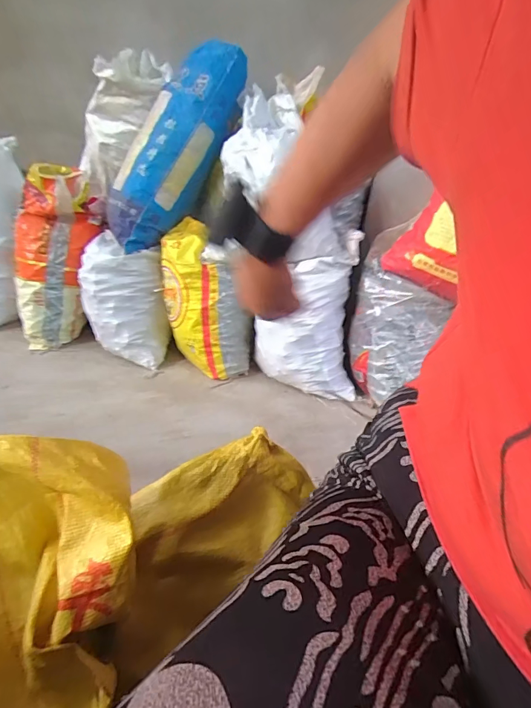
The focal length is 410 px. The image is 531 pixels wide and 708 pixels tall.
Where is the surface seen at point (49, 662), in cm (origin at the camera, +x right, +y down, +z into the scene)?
(-17.9, 25.6, 33.8)

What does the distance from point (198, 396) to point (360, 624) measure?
1029mm

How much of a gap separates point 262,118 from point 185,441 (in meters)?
0.936

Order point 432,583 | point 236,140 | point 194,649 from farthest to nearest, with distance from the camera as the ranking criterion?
point 236,140
point 432,583
point 194,649

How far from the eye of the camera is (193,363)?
1299mm

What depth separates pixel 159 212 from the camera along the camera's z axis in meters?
1.216

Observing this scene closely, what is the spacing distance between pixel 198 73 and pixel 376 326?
86.4 cm

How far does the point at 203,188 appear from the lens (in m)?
1.279

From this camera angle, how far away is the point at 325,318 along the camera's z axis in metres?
1.192

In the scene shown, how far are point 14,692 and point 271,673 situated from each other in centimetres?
33.8

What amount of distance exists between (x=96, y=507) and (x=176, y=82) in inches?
46.78

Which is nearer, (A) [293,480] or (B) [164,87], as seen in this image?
(A) [293,480]

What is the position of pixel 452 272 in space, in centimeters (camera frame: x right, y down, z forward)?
(47.1, -20.5, 102.7)

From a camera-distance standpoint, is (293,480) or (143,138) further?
(143,138)

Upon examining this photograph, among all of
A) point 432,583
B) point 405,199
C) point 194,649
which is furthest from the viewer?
point 405,199

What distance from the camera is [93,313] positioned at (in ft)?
3.982

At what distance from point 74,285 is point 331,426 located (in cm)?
88.9

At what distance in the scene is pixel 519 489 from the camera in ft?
0.527

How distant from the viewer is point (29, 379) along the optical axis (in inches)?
44.32

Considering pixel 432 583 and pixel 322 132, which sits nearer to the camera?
pixel 432 583

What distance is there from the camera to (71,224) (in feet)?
3.884

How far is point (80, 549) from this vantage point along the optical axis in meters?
0.372

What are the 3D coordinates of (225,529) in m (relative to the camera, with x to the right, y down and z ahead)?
(-0.048, 0.214, 0.498)
